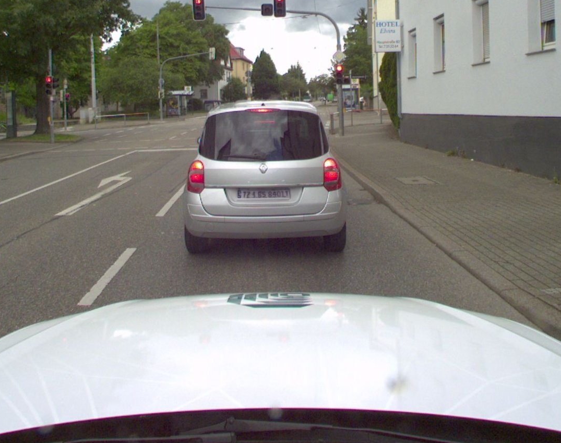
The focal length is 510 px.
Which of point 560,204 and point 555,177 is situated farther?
point 555,177

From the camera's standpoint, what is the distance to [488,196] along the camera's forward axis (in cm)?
744

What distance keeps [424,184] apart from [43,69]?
23.4 meters

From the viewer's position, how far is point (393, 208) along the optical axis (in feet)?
24.0

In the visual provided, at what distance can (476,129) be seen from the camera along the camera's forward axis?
1093 centimetres

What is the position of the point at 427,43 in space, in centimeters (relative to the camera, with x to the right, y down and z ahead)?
(399, -473, 1321)

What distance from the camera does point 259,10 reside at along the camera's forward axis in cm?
2025

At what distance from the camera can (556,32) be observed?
7687 mm

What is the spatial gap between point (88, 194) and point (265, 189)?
5056 mm

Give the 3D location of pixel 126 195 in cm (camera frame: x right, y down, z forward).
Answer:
(-259, -43, 850)

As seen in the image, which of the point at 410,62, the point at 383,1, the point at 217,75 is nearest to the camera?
the point at 410,62

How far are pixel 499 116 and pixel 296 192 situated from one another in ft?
21.8

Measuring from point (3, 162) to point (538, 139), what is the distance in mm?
14712

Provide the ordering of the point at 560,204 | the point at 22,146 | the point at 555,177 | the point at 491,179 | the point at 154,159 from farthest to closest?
the point at 22,146 > the point at 154,159 > the point at 491,179 > the point at 555,177 > the point at 560,204

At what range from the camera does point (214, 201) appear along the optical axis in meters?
4.92

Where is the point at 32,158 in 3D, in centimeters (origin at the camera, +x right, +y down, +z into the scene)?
(-795, -195, 1585)

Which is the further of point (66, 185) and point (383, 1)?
point (383, 1)

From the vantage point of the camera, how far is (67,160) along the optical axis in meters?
14.7

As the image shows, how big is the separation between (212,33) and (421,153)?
187ft

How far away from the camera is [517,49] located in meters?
8.86

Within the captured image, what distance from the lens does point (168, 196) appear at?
8419mm

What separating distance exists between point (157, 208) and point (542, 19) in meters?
7.13

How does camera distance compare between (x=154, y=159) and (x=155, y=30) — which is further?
(x=155, y=30)
